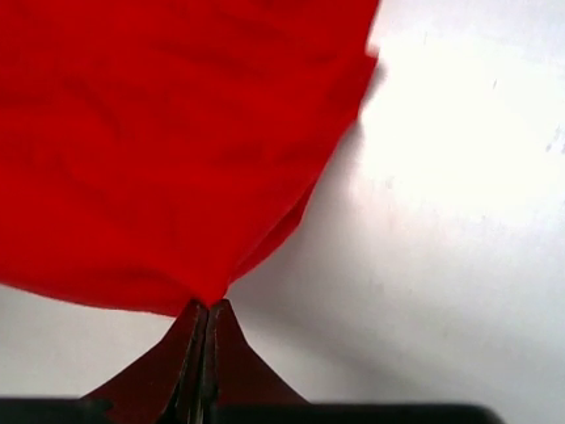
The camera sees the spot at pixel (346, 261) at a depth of 26.0 centimeters.
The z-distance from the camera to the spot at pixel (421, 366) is 24.8 centimeters.
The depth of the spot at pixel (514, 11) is 24.2 centimeters.
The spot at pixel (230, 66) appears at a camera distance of 28.1 centimeters.
